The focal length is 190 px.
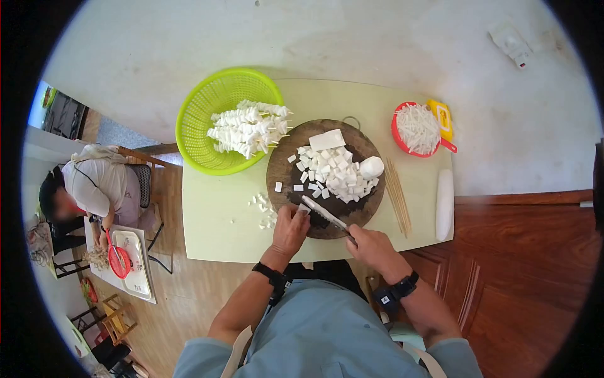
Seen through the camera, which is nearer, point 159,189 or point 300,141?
point 300,141

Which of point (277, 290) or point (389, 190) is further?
point (389, 190)

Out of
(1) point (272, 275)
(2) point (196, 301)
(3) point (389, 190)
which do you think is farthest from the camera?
(2) point (196, 301)

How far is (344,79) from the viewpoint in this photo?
1.882 feet

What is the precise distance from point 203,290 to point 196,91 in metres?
1.302

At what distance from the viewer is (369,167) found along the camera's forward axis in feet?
1.552

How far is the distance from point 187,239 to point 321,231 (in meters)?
0.417

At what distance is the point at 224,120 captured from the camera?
461mm

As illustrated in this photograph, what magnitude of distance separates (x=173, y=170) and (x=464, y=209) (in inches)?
65.18

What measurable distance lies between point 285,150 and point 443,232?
58.7 centimetres

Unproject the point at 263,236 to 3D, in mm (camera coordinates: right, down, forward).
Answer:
(-146, 140, 526)

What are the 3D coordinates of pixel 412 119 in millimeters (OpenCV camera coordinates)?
(285, -196, 493)

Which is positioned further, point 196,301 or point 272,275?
point 196,301

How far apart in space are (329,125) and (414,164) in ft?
1.049

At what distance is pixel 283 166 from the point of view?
0.512 meters

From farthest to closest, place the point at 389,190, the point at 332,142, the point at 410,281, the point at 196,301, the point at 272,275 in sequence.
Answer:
the point at 196,301 > the point at 389,190 > the point at 332,142 > the point at 272,275 > the point at 410,281

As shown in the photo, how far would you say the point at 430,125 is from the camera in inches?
18.84

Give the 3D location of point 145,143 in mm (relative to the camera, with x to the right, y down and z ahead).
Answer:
(-1197, -307, 949)

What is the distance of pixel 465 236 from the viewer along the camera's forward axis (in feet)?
1.749

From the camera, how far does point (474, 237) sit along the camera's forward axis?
48.3 cm

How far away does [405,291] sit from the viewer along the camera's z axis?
32.0 centimetres

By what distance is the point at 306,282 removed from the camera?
1.606 feet

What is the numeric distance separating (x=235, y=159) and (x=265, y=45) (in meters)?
0.332
